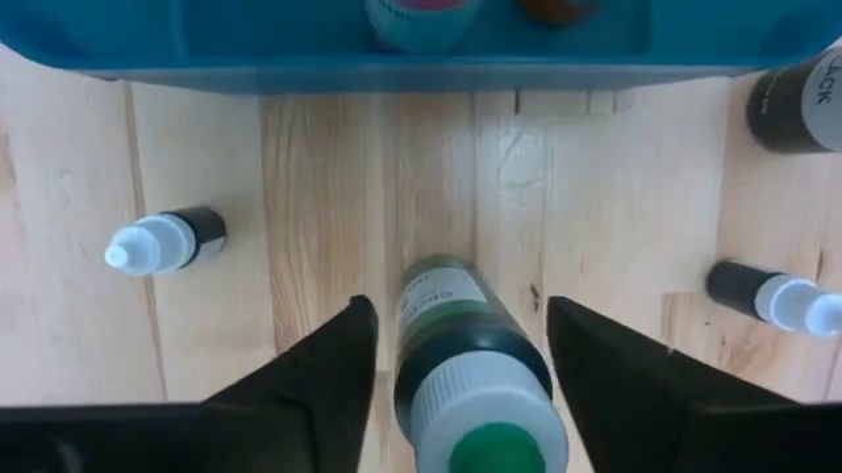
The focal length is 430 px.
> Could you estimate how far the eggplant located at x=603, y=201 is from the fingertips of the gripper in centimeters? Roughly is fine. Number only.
no eggplant in this image
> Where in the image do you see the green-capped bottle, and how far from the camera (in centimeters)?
x=476, y=375, 7 centimeters
